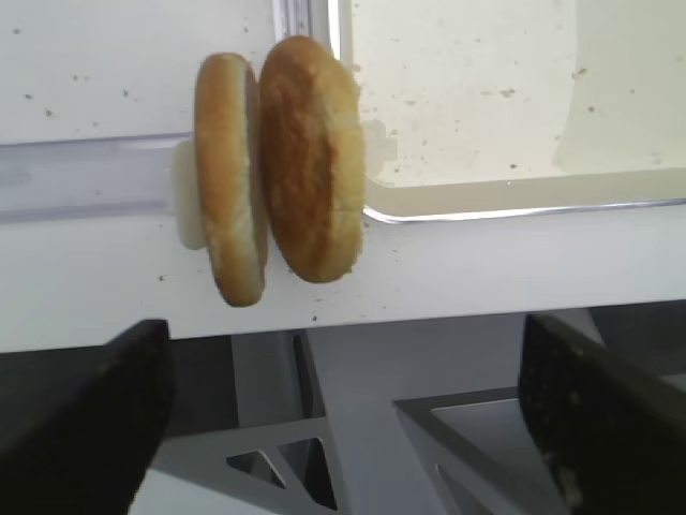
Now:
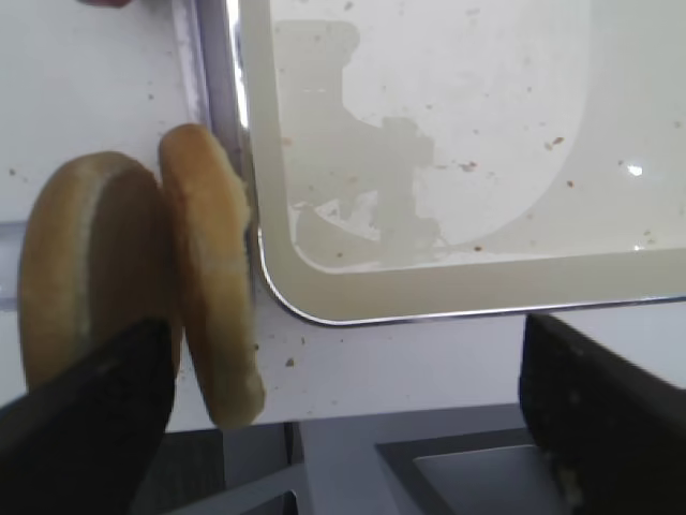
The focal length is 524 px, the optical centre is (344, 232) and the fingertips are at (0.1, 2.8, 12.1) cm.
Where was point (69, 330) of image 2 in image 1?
[237, 162]
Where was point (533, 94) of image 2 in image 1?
[561, 31]
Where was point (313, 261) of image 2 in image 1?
[374, 176]
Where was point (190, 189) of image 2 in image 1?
[314, 70]
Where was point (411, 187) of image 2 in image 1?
[460, 110]
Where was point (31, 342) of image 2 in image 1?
[209, 169]
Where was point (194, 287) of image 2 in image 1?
[310, 151]
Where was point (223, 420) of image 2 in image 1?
[329, 266]
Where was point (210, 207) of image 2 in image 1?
[333, 81]
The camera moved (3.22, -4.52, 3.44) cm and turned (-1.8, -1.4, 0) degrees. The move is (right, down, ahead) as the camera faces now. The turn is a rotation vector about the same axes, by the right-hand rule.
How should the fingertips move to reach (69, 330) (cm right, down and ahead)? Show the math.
Same point in image 1: (237, 162)
Lens distortion: small
Without the rotation = (237, 162) rotated by (1.8, 1.4, 0) degrees = (250, 146)
Parallax in y = 146 - 330 = -184 px
Pixels from centre = 146 - 232 = -86 px
Depth = (focal length * move down - pixels from centre * move ahead) / parallax = (524 * (-4.52) - (-86) * 3.44) / (-184) = (-2368.48 - (-295.84)) / (-184) = -2072.64 / (-184) = 11.3 cm
Right of the camera = (x - centre x) * depth / focal length = (69 - 344) * 11.3 / 524 = -5.9 cm
Down from the camera = (y - centre y) * depth / focal length = (330 - 232) * 11.3 / 524 = 2.1 cm
From the fingertips = (right, down, depth) - fingertips = (-5.9, 2.1, 11.3) - (0.1, 2.8, 12.1) = (-6.0, -0.7, -0.8) cm
If I closed now, would that point be between the fingertips? no
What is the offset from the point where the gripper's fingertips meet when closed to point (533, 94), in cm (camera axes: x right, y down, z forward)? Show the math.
Same point in image 1: (561, 31)
Lens distortion: small
Without the rotation = (561, 31) rotated by (1.8, 1.4, 0) degrees = (579, 10)
Parallax in y = 10 - 94 = -84 px
Pixels from centre = 10 - 232 = -222 px
Depth = (focal length * move down - pixels from centre * move ahead) / parallax = (524 * (-4.52) - (-222) * 3.44) / (-84) = (-2368.48 - (-763.68)) / (-84) = -1604.8 / (-84) = 19.1 cm
Right of the camera = (x - centre x) * depth / focal length = (533 - 344) * 19.1 / 524 = 6.9 cm
Down from the camera = (y - centre y) * depth / focal length = (94 - 232) * 19.1 / 524 = -5.0 cm
From the fingertips = (right, down, depth) - fingertips = (6.9, -5.0, 19.1) - (0.1, 2.8, 12.1) = (6.8, -7.8, 7.0) cm
If I closed now, would that point be between the fingertips? no
